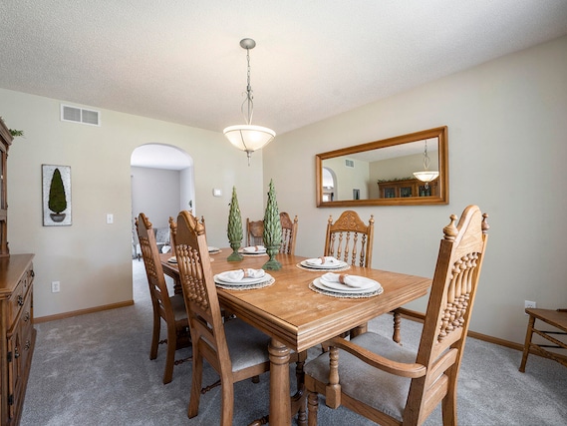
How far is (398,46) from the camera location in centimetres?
219

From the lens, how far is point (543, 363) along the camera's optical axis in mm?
2120

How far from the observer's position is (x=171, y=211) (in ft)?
26.6

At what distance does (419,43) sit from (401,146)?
1.06m

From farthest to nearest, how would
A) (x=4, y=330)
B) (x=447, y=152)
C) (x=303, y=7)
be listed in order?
(x=447, y=152), (x=303, y=7), (x=4, y=330)

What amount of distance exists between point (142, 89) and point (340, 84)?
78.2 inches

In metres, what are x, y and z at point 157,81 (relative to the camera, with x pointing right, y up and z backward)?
(-1.20, 1.25, -2.59)

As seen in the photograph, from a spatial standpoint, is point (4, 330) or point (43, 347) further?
point (43, 347)

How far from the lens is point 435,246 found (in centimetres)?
279

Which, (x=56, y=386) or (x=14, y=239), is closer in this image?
(x=56, y=386)

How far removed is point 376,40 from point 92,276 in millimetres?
3722

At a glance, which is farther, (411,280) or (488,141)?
(488,141)

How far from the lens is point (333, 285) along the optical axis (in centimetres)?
130

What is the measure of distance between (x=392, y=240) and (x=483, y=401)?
1.64 m

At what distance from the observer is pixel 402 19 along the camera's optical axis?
1.89 meters

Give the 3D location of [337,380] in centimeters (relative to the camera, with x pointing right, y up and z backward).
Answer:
(19, -61, -103)

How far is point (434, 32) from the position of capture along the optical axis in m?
2.03

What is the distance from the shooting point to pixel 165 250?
5927 millimetres

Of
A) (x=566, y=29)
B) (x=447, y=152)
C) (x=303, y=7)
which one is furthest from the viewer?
(x=447, y=152)

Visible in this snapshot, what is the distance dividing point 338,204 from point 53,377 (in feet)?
10.4

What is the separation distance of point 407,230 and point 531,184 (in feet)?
3.46

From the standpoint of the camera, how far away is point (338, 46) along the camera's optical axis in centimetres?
216

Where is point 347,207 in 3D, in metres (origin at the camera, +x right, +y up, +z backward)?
(0.79, 0.08, -3.54)
